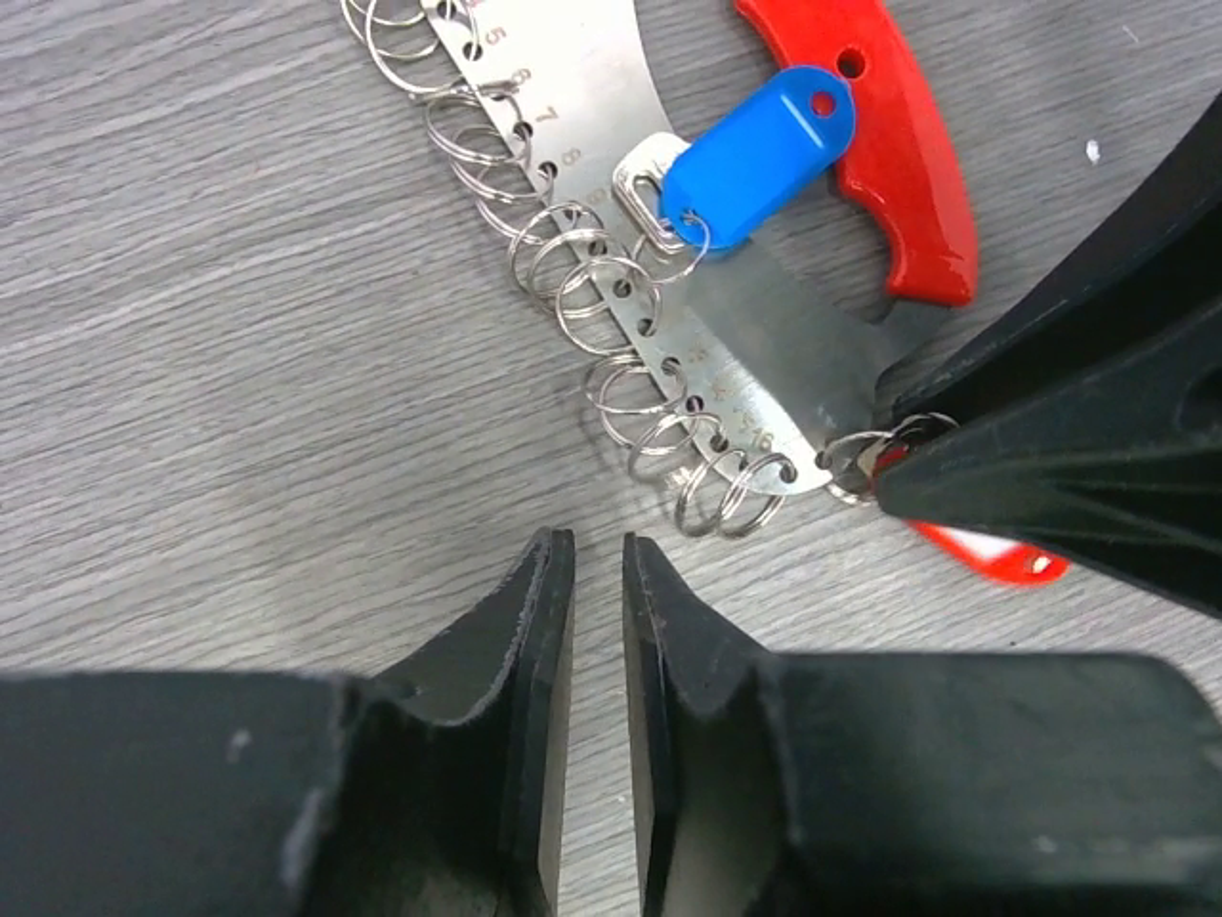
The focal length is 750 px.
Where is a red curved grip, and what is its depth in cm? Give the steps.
Pixel: (898, 170)
Endpoints: (844, 155), (937, 106)
Span in the image = √((937 − 844)² + (155 − 106)²) = 105 px
Real span ≈ 2.4 cm
Depth = focal length × real span ÷ span in the image = 750 × 2.4 ÷ 105 = 17.1 cm
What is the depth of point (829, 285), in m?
0.17
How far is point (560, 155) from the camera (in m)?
0.16
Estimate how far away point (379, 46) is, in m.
0.16
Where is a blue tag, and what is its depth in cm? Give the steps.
Pixel: (766, 151)
Endpoints: (676, 230), (843, 82)
Span in the image = √((843 − 676)² + (230 − 82)²) = 223 px
Real span ≈ 4.8 cm
Depth = focal length × real span ÷ span in the image = 750 × 4.8 ÷ 223 = 16.1 cm
